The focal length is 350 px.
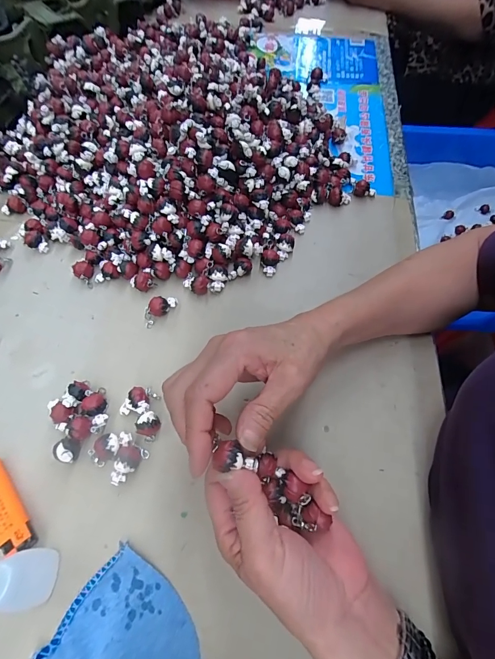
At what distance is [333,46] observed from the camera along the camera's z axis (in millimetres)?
589

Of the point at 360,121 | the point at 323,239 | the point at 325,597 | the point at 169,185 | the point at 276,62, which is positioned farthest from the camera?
the point at 276,62

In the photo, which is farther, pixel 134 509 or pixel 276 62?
pixel 276 62

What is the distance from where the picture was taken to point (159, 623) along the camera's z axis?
0.252m

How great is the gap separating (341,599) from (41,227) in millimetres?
457

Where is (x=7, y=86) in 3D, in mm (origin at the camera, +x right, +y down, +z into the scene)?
(-317, -324, 470)

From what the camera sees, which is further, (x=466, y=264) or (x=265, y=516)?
(x=466, y=264)

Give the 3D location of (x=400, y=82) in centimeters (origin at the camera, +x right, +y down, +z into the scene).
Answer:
(37.6, -60.3, 81.9)

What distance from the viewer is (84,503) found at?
0.294 metres

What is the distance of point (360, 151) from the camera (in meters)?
0.478

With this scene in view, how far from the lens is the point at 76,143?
0.433 meters

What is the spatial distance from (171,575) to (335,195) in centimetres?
41.4

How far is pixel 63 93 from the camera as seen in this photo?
458 millimetres

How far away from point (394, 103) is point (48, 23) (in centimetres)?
54.3

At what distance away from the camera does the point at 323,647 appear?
0.195 meters

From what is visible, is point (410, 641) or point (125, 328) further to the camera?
point (125, 328)

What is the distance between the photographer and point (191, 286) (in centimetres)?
36.4

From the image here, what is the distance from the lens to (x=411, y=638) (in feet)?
0.706

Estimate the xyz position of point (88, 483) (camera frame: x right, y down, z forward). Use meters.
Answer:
(-0.131, 0.128, 0.299)

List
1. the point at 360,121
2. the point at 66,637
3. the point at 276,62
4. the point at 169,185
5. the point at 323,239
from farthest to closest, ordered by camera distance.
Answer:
the point at 276,62 > the point at 360,121 > the point at 323,239 > the point at 169,185 > the point at 66,637

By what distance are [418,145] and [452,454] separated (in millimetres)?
689

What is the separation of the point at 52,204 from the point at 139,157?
0.444 ft

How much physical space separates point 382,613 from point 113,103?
59.8cm
